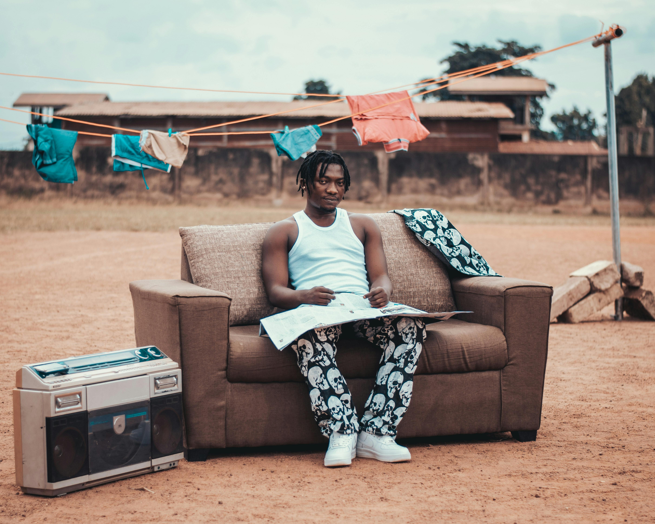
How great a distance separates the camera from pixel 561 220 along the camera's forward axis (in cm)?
1767

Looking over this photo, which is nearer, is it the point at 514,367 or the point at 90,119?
the point at 514,367

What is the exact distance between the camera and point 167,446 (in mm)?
2750

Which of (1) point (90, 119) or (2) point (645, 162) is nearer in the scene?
(2) point (645, 162)

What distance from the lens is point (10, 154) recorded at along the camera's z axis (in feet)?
66.2

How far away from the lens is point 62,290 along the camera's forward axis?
7668 millimetres

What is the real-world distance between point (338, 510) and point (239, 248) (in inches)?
62.8

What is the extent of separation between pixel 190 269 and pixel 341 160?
1005 mm

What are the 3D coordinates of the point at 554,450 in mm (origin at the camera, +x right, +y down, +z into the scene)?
(1079, 897, 3061)

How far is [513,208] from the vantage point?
2034cm

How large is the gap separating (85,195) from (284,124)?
695cm

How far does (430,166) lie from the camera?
20.3m

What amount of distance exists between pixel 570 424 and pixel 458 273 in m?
1.01

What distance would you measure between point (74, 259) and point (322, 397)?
8310 millimetres

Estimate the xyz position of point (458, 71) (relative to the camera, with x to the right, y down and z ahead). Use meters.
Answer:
(7.62, -11.09, 37.41)

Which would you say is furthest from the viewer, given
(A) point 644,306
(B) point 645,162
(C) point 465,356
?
(B) point 645,162

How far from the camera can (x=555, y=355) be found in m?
5.04

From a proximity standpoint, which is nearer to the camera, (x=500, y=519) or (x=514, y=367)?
(x=500, y=519)

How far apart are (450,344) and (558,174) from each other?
18.7 metres

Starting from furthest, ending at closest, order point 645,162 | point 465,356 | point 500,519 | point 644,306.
point 645,162 > point 644,306 > point 465,356 > point 500,519

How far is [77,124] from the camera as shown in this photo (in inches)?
957

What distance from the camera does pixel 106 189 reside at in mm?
20531

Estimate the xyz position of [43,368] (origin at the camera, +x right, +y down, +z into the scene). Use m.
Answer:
(-1.08, 0.40, 2.44)
